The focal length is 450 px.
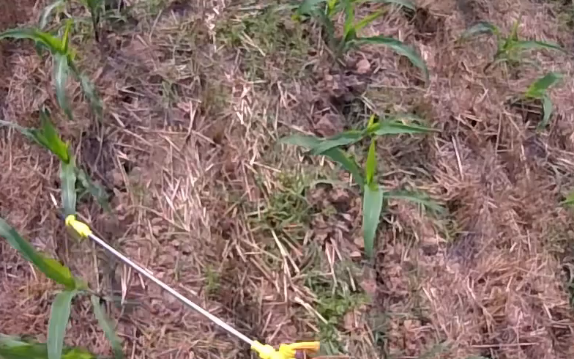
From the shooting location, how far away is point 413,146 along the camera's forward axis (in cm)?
146.5

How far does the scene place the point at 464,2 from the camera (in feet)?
6.665

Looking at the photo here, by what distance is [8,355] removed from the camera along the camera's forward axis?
0.728m

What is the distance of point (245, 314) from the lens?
3.857 feet

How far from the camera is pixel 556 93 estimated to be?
1.768 meters

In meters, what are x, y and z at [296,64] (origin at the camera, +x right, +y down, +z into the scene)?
(0.033, -0.418, 1.597)

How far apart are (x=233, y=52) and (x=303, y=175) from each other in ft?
1.815

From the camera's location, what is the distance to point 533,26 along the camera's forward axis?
6.501ft

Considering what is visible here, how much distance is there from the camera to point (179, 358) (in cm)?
114.9

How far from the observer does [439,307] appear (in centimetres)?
127.3

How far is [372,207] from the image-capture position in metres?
1.115

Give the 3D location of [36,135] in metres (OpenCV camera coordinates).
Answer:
(-0.683, -0.142, 1.099)

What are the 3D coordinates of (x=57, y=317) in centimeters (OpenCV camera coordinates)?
(-45.6, 25.9, 77.6)
